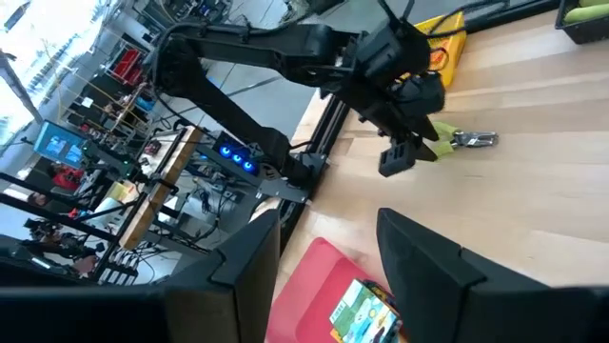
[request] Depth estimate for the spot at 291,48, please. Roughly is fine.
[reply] 399 mm
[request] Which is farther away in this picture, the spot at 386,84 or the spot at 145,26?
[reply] the spot at 145,26
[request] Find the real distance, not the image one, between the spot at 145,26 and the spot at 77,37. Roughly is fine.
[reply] 936 mm
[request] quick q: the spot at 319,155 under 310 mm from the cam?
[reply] no
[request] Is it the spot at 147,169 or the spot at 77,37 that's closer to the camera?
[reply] the spot at 147,169
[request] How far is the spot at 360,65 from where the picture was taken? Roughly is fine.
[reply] 395 mm
